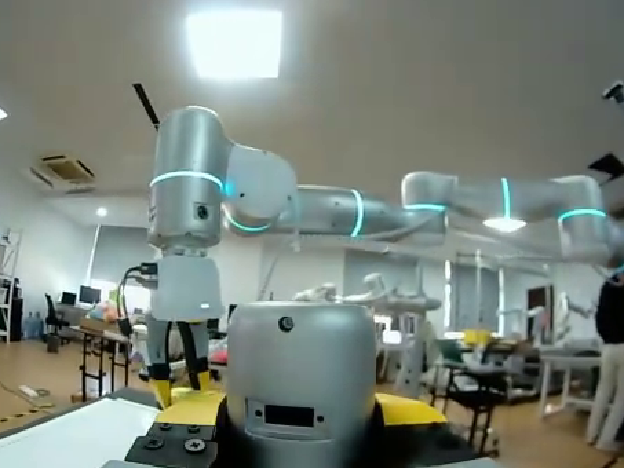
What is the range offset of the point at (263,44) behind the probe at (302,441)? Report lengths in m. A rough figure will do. 1.5
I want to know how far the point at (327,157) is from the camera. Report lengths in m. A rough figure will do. 3.0
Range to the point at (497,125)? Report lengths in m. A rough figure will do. 2.1
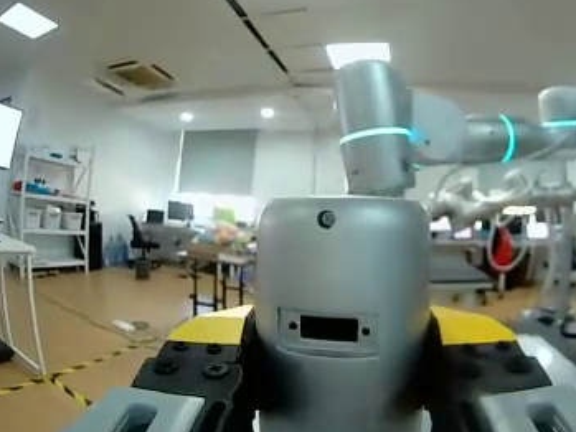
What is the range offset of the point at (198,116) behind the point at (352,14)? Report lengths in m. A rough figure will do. 2.8
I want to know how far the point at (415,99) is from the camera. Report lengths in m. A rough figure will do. 0.5
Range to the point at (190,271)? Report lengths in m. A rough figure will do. 5.4
